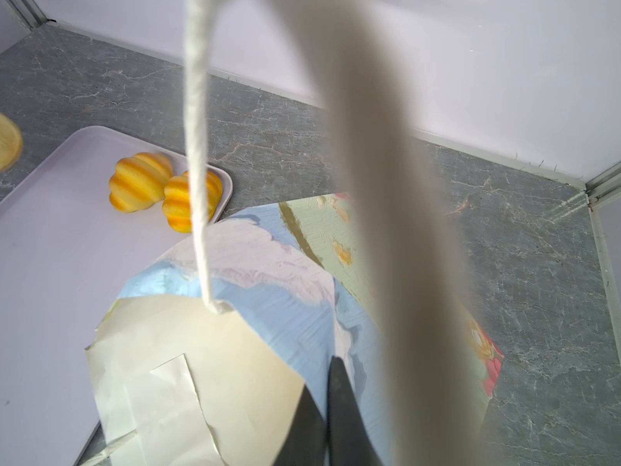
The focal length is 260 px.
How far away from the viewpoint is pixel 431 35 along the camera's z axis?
373 mm

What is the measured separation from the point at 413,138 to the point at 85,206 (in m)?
0.533

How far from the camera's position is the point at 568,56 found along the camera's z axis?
338mm

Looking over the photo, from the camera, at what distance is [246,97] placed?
1.628ft

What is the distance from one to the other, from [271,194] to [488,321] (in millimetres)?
351

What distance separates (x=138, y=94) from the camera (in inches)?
19.11

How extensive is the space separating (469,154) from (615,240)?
0.261 meters

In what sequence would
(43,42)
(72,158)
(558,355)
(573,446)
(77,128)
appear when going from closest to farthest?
1. (573,446)
2. (558,355)
3. (72,158)
4. (77,128)
5. (43,42)

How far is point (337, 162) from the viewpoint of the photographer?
43.6cm

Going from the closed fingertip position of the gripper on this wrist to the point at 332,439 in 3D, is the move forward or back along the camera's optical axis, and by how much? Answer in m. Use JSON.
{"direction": "back", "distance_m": 0.033}

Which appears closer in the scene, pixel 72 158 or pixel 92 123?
pixel 72 158

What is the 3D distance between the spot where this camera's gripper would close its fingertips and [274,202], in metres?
0.331

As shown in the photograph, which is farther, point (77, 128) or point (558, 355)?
point (77, 128)

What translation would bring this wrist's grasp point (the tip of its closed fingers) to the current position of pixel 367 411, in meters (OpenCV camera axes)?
(0.031, 0.054, 0.065)

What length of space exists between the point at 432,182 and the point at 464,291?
175 millimetres

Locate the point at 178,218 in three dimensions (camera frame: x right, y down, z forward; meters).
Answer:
(-0.172, -0.019, 0.353)

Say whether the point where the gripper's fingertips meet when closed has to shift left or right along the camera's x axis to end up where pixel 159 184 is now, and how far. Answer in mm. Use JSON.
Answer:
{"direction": "left", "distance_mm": 209}

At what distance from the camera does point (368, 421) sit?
0.527ft

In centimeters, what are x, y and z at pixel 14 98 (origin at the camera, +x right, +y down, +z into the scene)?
(-50.2, -21.6, 46.8)

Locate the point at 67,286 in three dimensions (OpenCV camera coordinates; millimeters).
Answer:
(-298, 60, 342)

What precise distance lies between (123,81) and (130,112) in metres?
0.081

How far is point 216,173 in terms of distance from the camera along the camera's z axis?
1.368 ft

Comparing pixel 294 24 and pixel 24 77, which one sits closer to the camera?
pixel 294 24

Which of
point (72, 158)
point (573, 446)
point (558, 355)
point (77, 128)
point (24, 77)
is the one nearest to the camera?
point (573, 446)

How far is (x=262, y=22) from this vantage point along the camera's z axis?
0.441m

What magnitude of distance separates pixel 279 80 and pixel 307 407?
0.547m

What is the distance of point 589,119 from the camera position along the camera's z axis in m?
0.389
